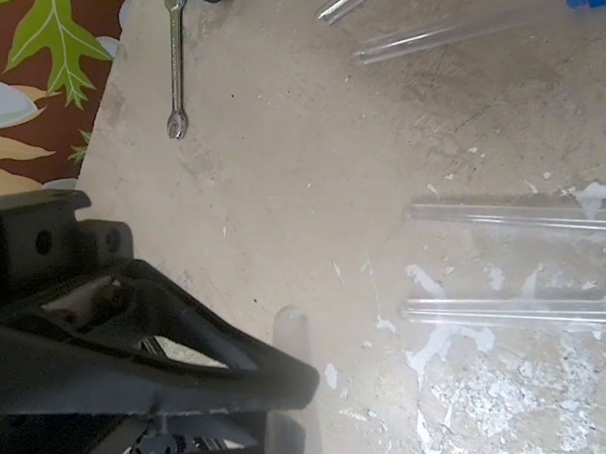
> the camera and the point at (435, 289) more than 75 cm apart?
No.
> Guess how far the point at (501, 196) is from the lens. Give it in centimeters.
The depth of the point at (501, 196) is 30 cm.
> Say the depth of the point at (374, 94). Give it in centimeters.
The estimated depth of the point at (374, 94) from the camera is 37 cm.
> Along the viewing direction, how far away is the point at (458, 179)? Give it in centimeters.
The camera is separated from the point at (458, 179) by 32 cm.
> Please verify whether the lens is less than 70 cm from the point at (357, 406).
Yes.
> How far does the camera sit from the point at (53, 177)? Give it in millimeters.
The point at (53, 177) has a depth from the camera of 697 mm.
